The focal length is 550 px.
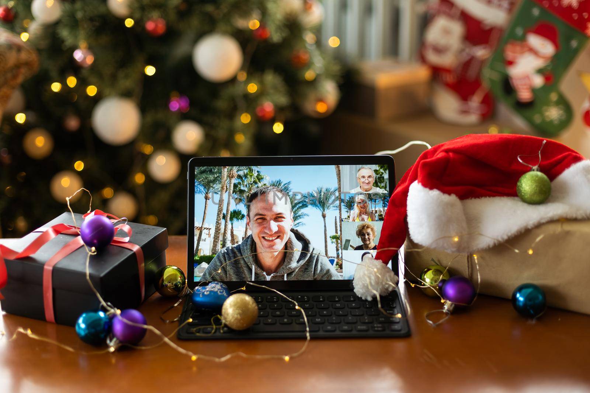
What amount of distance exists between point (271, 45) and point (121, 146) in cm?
63

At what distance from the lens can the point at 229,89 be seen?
1800mm

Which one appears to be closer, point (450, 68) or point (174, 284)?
point (174, 284)

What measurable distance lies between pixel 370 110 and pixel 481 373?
1.69 meters

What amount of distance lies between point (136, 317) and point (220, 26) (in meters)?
1.17

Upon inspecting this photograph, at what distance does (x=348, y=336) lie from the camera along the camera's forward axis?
723 millimetres

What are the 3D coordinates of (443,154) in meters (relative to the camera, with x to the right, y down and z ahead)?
(0.22, -0.06, 0.81)

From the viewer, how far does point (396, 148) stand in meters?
2.10

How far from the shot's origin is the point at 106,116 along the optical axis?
1.65 m

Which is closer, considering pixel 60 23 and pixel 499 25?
pixel 60 23

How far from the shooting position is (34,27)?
5.49ft

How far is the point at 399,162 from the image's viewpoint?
206 cm

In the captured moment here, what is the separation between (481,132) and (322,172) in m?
1.35

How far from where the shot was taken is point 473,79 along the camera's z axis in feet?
7.03

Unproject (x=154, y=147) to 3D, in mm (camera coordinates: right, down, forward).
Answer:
(-466, -164, 1828)

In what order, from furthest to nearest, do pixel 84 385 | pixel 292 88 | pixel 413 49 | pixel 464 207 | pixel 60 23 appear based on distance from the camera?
pixel 413 49 → pixel 292 88 → pixel 60 23 → pixel 464 207 → pixel 84 385

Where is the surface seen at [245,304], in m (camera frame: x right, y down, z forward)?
(-0.07, 0.14, 0.73)

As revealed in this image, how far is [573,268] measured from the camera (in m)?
0.76

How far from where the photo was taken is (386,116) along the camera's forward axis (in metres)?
2.22

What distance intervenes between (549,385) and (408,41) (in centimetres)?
195

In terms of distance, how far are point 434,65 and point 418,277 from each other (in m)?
1.58

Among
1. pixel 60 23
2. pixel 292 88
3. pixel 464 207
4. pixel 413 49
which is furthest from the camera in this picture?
pixel 413 49

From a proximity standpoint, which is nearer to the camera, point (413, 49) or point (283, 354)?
point (283, 354)
